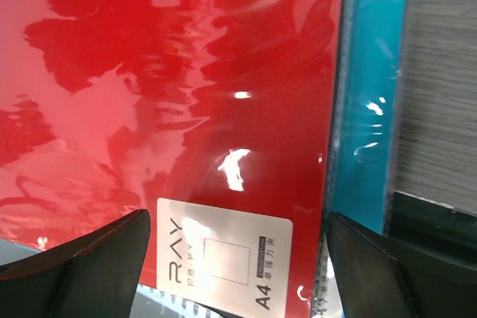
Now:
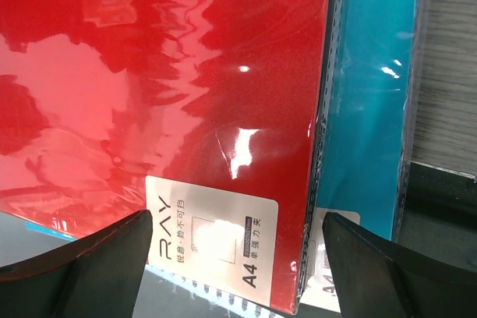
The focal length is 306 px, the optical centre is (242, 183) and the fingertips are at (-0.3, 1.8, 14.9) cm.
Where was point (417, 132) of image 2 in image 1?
[400, 164]
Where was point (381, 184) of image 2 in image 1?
[367, 209]
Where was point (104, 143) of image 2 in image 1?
[107, 163]
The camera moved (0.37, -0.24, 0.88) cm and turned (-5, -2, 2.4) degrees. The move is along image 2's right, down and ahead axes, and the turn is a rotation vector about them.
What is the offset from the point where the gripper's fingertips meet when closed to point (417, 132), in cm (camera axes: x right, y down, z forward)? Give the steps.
Same point in image 1: (400, 164)
Lens distortion: small
With the camera's turn undone = (400, 164) rotated by (5, 2, -2.4) degrees = (414, 129)
Parallax in x = 414 - 417 = -3 px, too small to triangulate
Depth by eye ≈ 13.4 cm
Right of the camera ≈ 7.8 cm
Down from the camera ≈ -2.3 cm
From the fingertips = (right, down, depth) - fingertips = (7.8, -2.3, 13.4) - (-0.3, 1.8, 14.9) = (8.1, -4.1, -1.5) cm
Would closing now pinch that exact spot? no
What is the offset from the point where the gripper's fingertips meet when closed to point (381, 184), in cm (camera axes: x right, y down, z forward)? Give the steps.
Same point in image 1: (367, 209)
Lens distortion: small
With the camera's turn undone = (367, 209) rotated by (5, 2, -2.4) degrees = (380, 177)
Parallax in y = 177 - 184 = -7 px, too small to triangulate
Depth by eye ≈ 13.5 cm
Right of the camera = (x - centre x) * depth / focal length = (381 - 242) * 13.5 / 306 = 6.1 cm
Down from the camera = (y - centre y) * depth / focal length = (184 - 183) * 13.5 / 306 = 0.0 cm
From the fingertips = (right, down, depth) - fingertips = (6.1, 0.0, 13.5) - (-0.3, 1.8, 14.9) = (6.4, -1.8, -1.4) cm
Would closing now pinch that exact spot? no
